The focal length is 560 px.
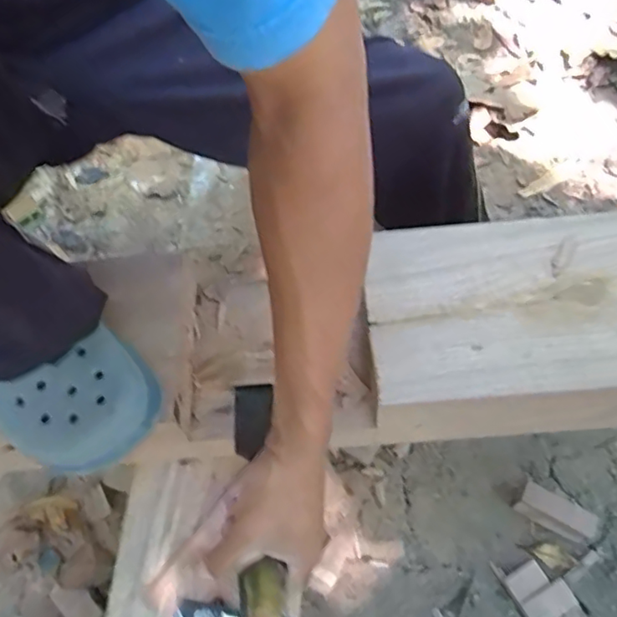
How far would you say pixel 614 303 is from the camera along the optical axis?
0.48 m

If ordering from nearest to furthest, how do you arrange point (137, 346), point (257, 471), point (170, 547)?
point (257, 471) < point (137, 346) < point (170, 547)

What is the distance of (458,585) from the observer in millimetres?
781

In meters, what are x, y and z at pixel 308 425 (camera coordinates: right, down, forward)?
(0.000, 0.077, 0.370)

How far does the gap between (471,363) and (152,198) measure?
80.1cm

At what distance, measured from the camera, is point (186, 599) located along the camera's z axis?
1.717 feet

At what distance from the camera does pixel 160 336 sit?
49.9 cm

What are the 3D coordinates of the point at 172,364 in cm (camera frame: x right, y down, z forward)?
(-12.1, 4.9, 49.5)

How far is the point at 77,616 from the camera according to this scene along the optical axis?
74.9 centimetres

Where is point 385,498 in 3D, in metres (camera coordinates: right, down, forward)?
(0.116, 0.286, 0.837)

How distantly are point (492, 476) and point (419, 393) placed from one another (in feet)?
1.52

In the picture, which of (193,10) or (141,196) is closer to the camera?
(193,10)

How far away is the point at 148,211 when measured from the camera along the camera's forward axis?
1.08 m

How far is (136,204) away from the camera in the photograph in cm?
108.5

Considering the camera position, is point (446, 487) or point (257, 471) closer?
point (257, 471)

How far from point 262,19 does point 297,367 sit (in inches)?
8.02

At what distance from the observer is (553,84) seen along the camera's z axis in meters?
1.16

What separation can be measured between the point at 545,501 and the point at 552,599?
0.13 m

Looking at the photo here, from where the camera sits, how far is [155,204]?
1082mm

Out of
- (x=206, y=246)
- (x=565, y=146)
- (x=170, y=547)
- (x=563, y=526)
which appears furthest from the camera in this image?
(x=565, y=146)

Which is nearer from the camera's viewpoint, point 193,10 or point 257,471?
point 193,10

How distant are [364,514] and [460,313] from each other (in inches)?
17.91

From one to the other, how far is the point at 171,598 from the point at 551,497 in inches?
20.62
